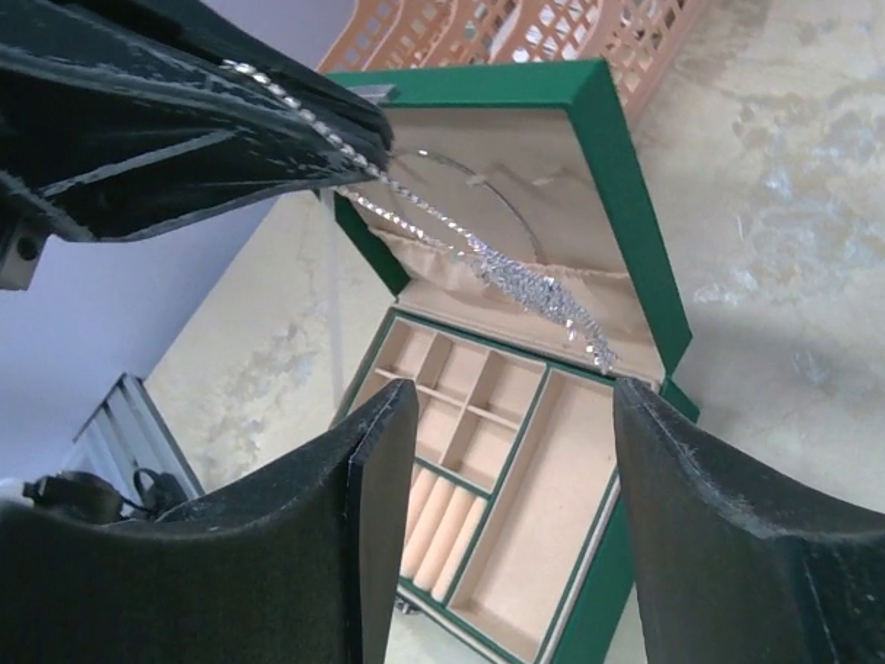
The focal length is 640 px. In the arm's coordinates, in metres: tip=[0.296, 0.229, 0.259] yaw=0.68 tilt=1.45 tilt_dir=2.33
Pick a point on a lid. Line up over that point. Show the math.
Lid: pixel (515, 153)
Going straight down, the gripper lands at: (760, 559)
Error right in the picture: about -0.039 m
Error up in the picture: about 0.152 m
Picture right, in the arm's axes = (cos(yaw), sin(yaw)) = (cos(0.68), sin(0.68)) = (0.778, 0.629)
Picture up, in the arm's axes = (-sin(yaw), cos(yaw)) = (-0.629, 0.778)
Move = error right * picture right + error up * picture up = -0.039 * (0.778, 0.629) + 0.152 * (-0.629, 0.778) = (-0.126, 0.094) m
Target = tip + move = (0.296, 0.229) + (-0.126, 0.094) = (0.170, 0.323) m
Distance to move = sqrt((-0.126)^2 + 0.094^2) = 0.157 m
Lined up to begin with (within 0.02 m)? 0.157 >= 0.02, so no
